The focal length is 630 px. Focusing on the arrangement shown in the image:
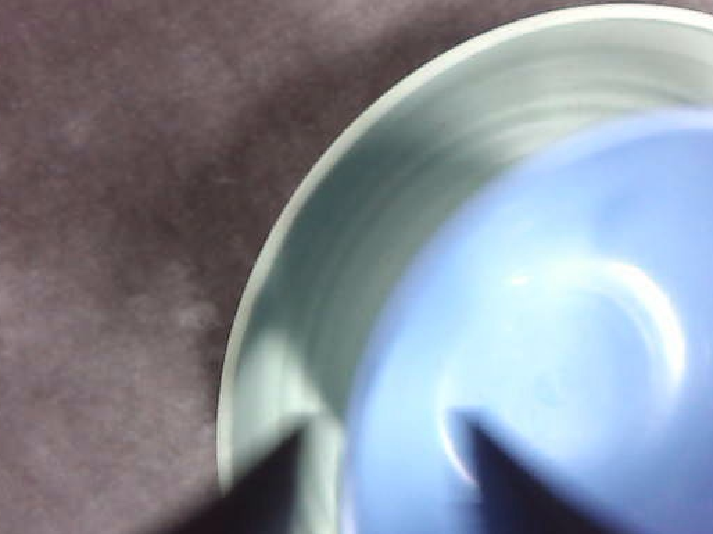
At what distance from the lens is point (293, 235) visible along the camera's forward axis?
0.147 m

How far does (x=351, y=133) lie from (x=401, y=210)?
26 mm

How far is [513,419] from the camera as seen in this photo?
16.8 centimetres

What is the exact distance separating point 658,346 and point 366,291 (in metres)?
0.081

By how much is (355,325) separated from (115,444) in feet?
0.221

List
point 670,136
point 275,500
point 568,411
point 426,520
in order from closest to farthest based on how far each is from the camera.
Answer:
point 275,500, point 670,136, point 426,520, point 568,411

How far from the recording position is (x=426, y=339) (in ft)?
0.517

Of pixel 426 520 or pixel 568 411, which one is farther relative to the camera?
pixel 568 411

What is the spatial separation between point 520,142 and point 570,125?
0.014 meters

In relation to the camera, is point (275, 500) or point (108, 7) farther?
point (108, 7)

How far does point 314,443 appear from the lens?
0.159m

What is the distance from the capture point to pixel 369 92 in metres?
0.163

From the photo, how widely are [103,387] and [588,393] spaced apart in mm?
127

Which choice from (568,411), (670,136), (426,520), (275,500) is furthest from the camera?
(568,411)

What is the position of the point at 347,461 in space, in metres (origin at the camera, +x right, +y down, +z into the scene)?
(-0.002, 0.040, 0.129)

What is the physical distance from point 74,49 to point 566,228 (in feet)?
0.411

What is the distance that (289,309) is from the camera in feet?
0.494

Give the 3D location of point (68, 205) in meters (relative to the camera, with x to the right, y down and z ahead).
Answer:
(-0.069, -0.015, 0.156)

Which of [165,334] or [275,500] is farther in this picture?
[165,334]

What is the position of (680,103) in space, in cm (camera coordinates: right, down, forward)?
(8.6, -4.3, 16.4)

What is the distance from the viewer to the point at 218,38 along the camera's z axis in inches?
6.18

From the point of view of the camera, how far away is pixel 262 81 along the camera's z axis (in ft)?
0.523

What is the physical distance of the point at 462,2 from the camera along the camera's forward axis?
0.540 feet
